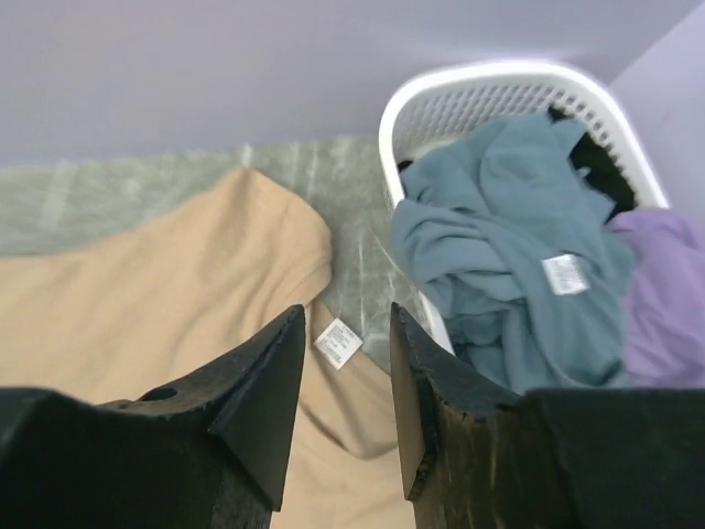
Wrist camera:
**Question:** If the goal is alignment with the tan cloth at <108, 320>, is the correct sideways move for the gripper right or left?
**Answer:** Left

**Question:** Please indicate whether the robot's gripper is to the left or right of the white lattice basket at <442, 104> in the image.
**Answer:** Left

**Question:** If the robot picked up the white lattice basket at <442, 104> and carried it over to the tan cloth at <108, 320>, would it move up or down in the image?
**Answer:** Down

